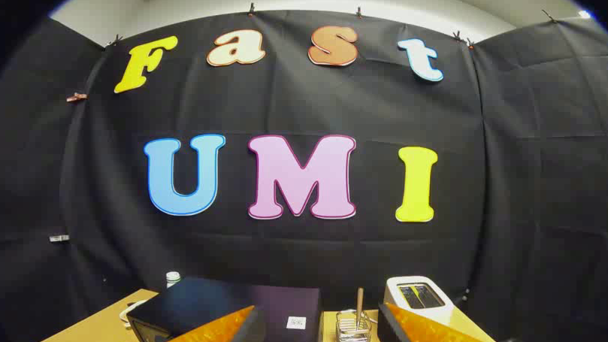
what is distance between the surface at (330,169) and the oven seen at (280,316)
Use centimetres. About 57.8 centimeters.
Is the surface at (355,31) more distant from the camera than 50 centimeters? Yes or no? Yes.
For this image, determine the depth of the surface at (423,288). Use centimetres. About 46.6 centimeters.
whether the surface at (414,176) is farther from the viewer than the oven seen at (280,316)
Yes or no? Yes.
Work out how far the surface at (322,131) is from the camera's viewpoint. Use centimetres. About 84.3 centimeters.
